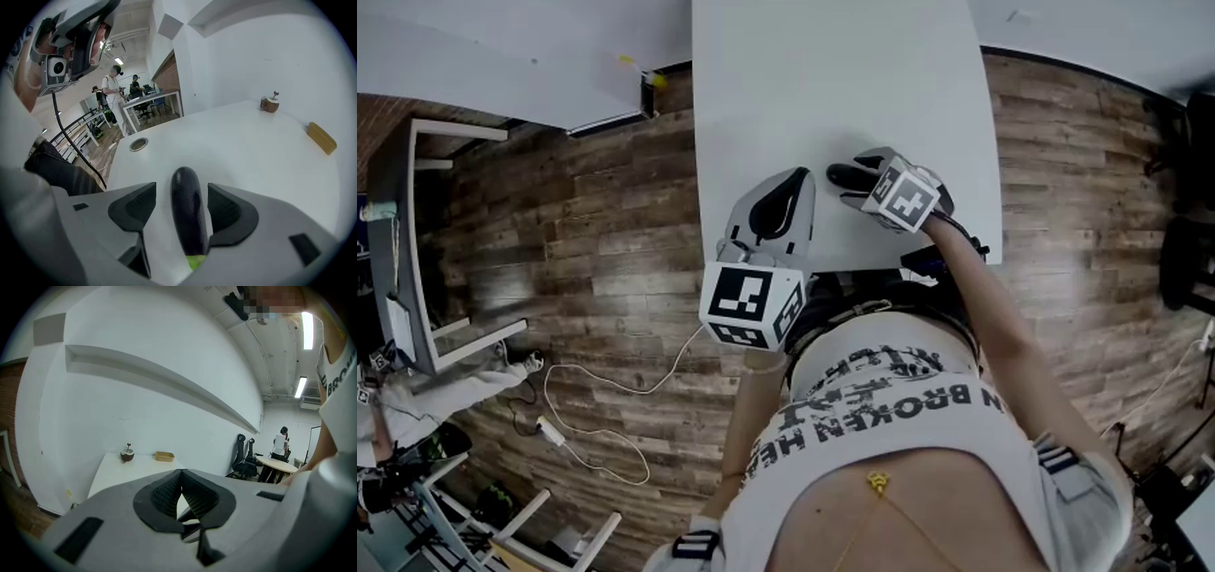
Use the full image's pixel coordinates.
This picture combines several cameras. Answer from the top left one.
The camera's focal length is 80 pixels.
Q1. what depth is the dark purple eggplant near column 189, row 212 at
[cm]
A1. Roughly 7.0 centimetres from the viewpoint.

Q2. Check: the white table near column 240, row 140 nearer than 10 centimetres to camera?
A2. no

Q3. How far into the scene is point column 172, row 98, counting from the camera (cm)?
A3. Depth: 228.3 centimetres.

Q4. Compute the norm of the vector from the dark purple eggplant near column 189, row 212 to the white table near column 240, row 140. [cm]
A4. Close to 21.9 centimetres.

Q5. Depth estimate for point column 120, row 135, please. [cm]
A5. Around 218.6 centimetres.

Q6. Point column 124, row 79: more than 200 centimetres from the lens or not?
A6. yes

